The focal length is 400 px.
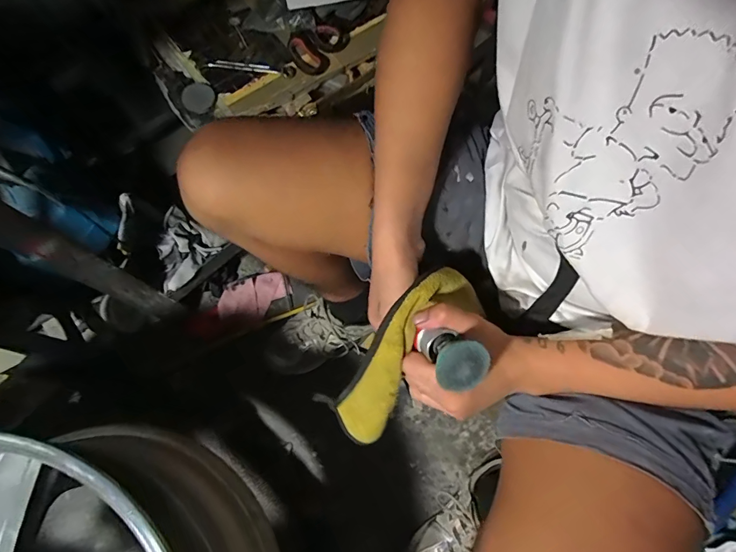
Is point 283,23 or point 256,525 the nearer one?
point 256,525

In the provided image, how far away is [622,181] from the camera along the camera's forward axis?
0.261m

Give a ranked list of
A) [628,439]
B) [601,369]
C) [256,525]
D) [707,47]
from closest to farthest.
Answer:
[707,47] < [628,439] < [601,369] < [256,525]

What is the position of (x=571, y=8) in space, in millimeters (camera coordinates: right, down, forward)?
(105, -138, 207)

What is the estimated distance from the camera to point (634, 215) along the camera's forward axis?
0.877 ft

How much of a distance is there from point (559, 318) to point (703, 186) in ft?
0.756

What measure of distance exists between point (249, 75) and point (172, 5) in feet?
0.620

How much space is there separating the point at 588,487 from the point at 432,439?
481mm

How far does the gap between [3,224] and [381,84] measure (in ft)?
1.434

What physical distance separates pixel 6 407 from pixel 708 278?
931mm

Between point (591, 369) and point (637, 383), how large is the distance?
3.5cm

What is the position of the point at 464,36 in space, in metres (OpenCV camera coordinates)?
(0.086, -0.213, 0.358)

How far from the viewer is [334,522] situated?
0.704 metres

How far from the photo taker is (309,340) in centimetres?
76.4

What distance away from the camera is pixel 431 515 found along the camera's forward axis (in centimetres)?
71.8

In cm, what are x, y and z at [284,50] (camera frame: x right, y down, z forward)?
(-13.3, -36.1, 64.4)

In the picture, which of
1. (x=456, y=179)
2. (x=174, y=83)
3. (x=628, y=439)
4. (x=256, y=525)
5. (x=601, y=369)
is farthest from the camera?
(x=174, y=83)

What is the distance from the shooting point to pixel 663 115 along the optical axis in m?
0.213

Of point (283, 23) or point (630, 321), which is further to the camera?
point (283, 23)

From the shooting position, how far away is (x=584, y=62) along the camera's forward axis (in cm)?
22.1

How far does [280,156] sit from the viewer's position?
1.285 ft

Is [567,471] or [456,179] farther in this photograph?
[456,179]

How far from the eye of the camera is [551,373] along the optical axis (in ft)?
1.205
